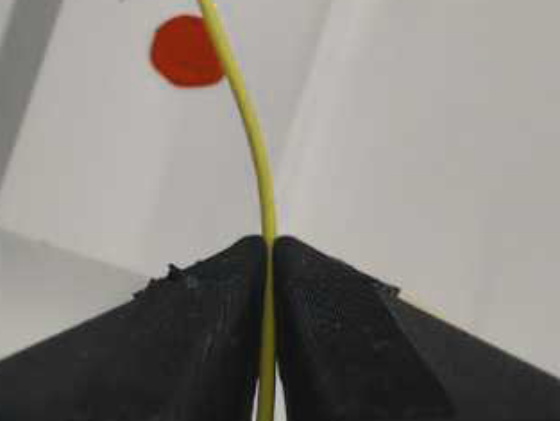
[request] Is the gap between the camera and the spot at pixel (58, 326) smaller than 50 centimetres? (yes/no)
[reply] yes
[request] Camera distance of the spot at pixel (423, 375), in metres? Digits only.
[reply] 0.092
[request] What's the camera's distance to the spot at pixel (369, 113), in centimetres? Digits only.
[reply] 26.6
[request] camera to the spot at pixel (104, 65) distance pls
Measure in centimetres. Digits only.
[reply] 24.0
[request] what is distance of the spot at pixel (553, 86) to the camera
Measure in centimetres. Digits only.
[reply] 27.2
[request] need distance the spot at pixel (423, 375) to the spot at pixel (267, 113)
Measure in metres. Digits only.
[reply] 0.157
